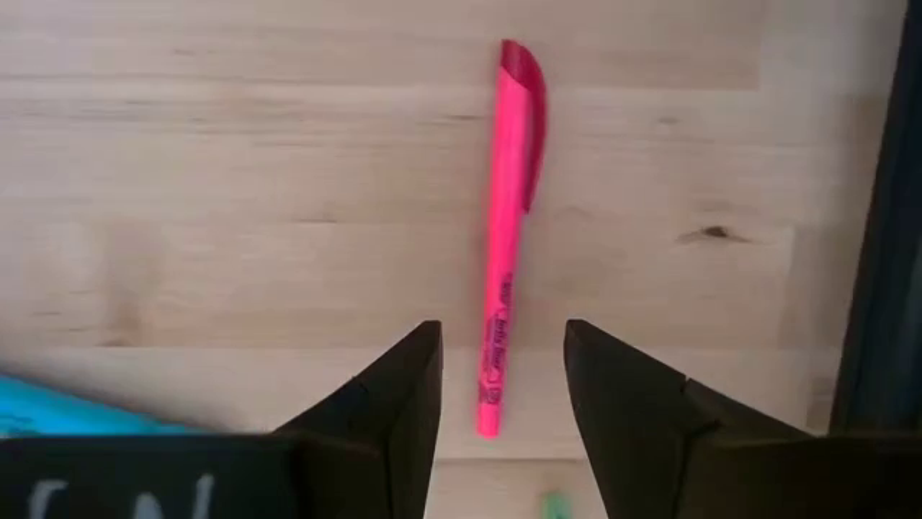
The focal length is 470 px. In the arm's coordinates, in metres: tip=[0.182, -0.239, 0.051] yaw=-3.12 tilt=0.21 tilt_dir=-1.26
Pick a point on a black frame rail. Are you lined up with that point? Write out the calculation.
Black frame rail: at (880, 229)
Going straight down, the gripper lands at: (503, 294)
Gap right in the picture ≈ 0.134 m
Gap up in the picture ≈ 0.022 m
Picture right, in the arm's axes = (cos(yaw), sin(yaw)) = (cos(-3.12), sin(-3.12)) = (-1.000, -0.022)
Picture up, in the arm's axes = (-sin(yaw), cos(yaw)) = (0.022, -1.000)
Move = gap right × picture right + gap up × picture up = 0.134 × (-1.000, -0.022) + 0.022 × (0.022, -1.000) = (-0.134, -0.025) m
Target = tip + move = (0.182, -0.239) + (-0.134, -0.025) = (0.048, -0.264) m
Distance to move = √((-0.134)² + (-0.025)²) = 0.136 m
Lined up (within 0.02 m)? 0.136 ≥ 0.02, so no
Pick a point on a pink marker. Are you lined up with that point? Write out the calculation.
Pink marker: at (510, 229)
Going straight down, the gripper lands at: (503, 294)
Gap right in the picture ≈ 0.001 m
Gap up in the picture ≈ 0.023 m
Picture right, in the arm's axes = (cos(yaw), sin(yaw)) = (cos(-3.12), sin(-3.12)) = (-1.000, -0.022)
Picture up, in the arm's axes = (-sin(yaw), cos(yaw)) = (0.022, -1.000)
Move = gap right × picture right + gap up × picture up = 0.001 × (-1.000, -0.022) + 0.023 × (0.022, -1.000) = (0.000, -0.023) m
Target = tip + move = (0.182, -0.239) + (0.000, -0.023) = (0.182, -0.262) m
Distance to move = √(0.000² + (-0.023)²) = 0.023 m
Lined up (within 0.02 m)? 0.023 ≥ 0.02, so no
